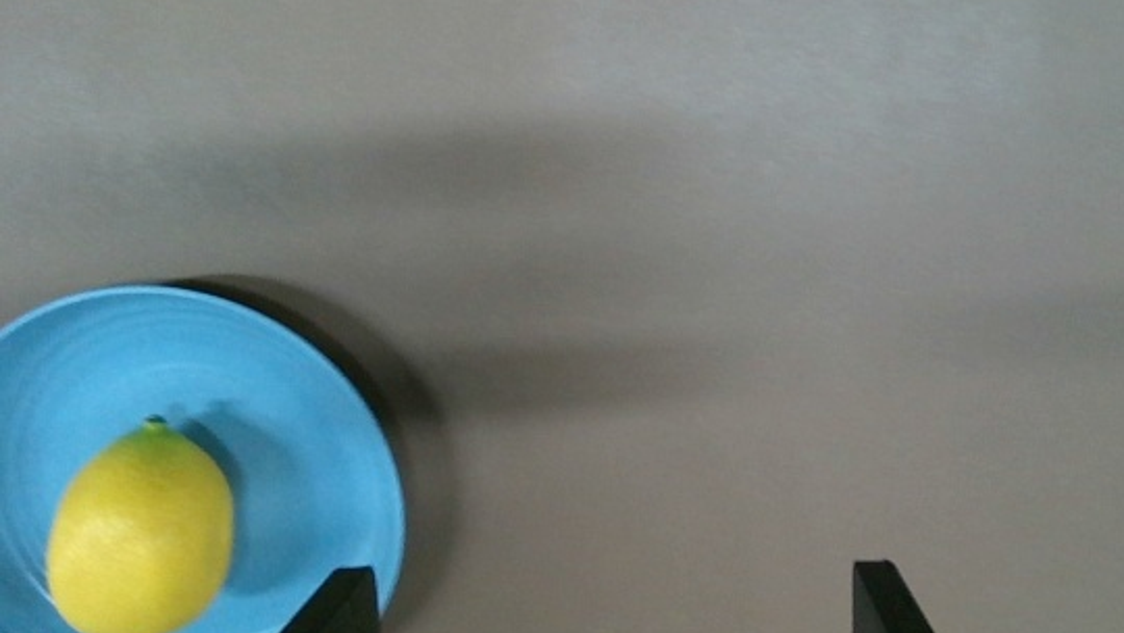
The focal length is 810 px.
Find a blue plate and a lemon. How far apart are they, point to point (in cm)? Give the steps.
Blue plate: pixel (94, 361), depth: about 34.6 cm
Lemon: pixel (140, 532), depth: about 30.8 cm
Gap across the image: about 7.7 cm
Depth gap = 34.6 - 30.8 = 3.8 cm
Straight-line distance = sqrt(gap across the image^2 + depth gap^2) = sqrt(7.7^2 + 3.8^2) = 8.6 cm
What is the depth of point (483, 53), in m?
0.33
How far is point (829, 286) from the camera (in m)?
0.35
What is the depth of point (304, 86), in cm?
33.3
